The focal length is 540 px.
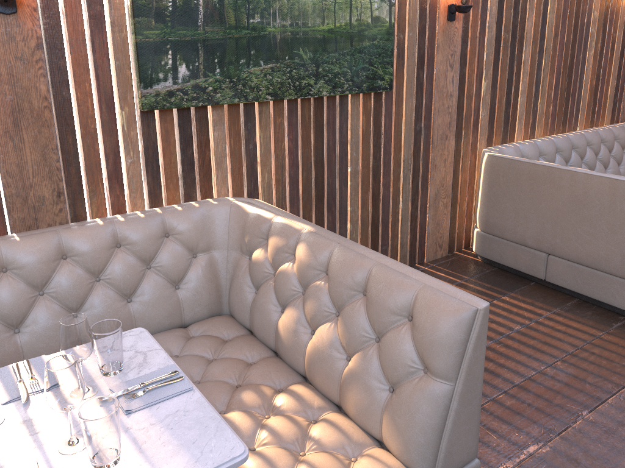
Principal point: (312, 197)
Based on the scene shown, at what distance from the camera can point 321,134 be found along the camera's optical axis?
132 inches

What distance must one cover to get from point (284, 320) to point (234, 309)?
1.51ft

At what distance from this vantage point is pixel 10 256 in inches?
90.6

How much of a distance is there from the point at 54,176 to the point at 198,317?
3.19 ft

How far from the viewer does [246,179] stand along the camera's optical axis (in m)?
3.12

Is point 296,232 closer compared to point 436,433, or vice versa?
point 436,433

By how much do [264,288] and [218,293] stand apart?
14.8 inches

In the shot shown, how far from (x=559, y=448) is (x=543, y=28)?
132 inches

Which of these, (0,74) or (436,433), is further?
(0,74)

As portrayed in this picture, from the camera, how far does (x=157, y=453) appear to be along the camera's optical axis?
4.45 feet

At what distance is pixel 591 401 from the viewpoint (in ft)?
8.44

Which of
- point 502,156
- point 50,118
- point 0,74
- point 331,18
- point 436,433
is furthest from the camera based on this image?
point 502,156

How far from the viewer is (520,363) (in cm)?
288

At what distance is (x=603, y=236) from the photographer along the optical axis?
11.0 ft

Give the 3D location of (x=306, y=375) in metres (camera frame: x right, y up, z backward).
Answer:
(-0.03, -0.75, -2.28)

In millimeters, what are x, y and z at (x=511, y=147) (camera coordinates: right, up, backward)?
(1555, 391, -4226)

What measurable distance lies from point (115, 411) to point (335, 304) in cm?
104

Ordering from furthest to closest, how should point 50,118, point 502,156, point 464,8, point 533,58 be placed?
1. point 533,58
2. point 502,156
3. point 464,8
4. point 50,118

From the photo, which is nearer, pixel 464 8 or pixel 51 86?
pixel 51 86

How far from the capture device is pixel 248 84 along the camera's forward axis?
2912mm

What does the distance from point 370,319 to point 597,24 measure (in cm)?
423

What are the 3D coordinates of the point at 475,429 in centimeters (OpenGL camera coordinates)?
(56, -79, -184)

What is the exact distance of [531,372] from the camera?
9.18 feet
